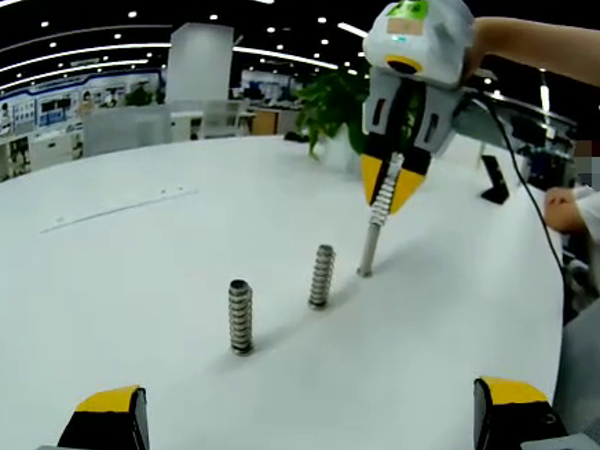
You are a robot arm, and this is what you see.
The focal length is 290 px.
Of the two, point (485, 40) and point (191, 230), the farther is point (191, 230).
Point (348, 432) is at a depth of 5.6 inches.
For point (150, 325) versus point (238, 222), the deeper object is point (238, 222).
